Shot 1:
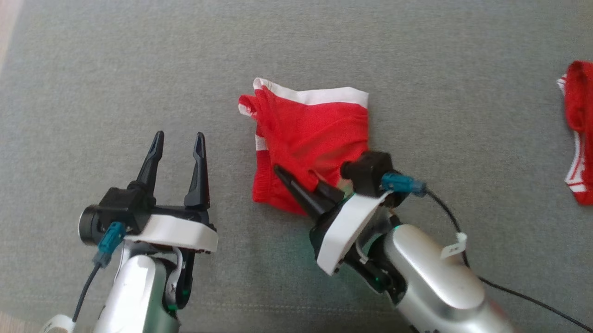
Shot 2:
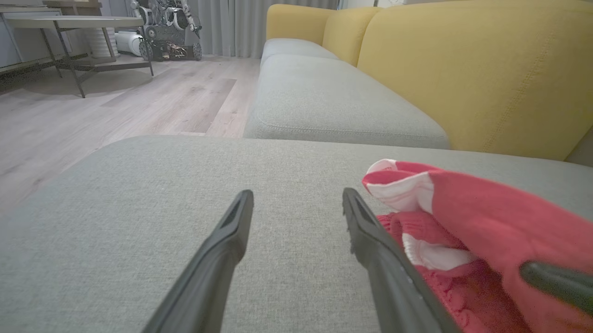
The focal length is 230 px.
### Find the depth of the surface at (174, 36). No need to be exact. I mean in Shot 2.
About 264 cm.

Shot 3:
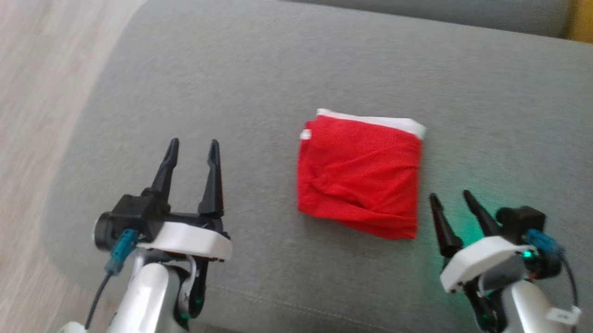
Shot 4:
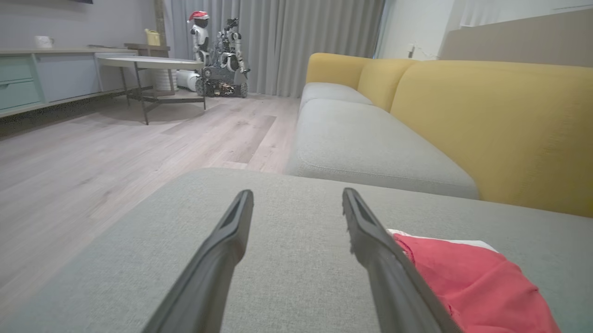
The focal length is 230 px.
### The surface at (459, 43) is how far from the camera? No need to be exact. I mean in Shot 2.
About 64 cm.

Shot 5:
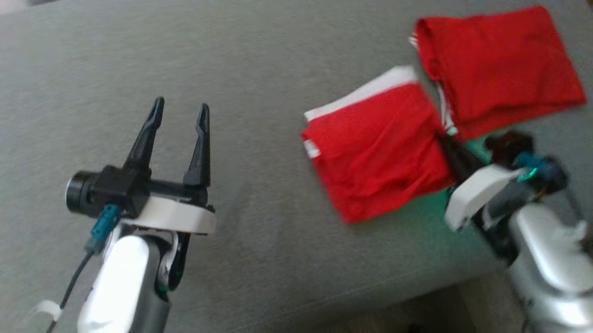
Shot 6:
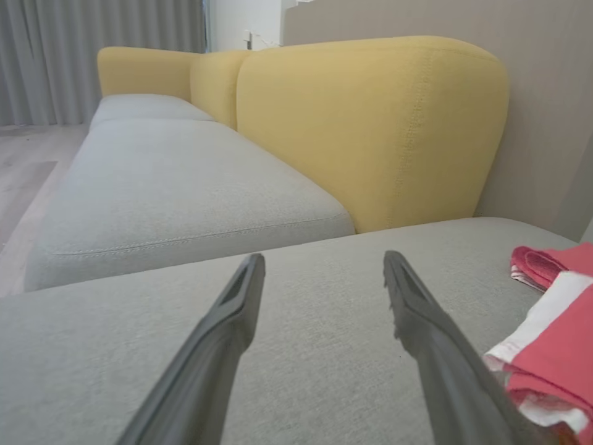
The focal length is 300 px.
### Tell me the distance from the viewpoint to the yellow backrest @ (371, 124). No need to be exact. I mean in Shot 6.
About 61 cm.

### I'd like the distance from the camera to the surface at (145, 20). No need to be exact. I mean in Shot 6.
About 295 cm.

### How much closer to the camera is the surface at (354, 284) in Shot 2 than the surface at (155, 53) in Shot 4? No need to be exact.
227 cm.

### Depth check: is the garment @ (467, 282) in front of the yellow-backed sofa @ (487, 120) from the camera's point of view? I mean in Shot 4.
Yes.

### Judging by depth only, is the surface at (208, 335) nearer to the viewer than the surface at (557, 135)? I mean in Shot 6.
Yes.

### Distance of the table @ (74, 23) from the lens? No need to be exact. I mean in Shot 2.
About 129 cm.

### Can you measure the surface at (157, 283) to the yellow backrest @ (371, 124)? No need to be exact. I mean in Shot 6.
About 49 cm.

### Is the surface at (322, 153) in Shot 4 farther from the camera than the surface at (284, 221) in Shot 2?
Yes.

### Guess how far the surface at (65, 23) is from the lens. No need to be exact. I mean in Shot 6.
About 272 cm.

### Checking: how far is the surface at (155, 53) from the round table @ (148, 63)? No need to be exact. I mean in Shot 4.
About 108 cm.

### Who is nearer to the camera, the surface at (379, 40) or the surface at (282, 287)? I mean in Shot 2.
The surface at (282, 287).

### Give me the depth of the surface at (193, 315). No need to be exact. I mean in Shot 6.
About 27 cm.

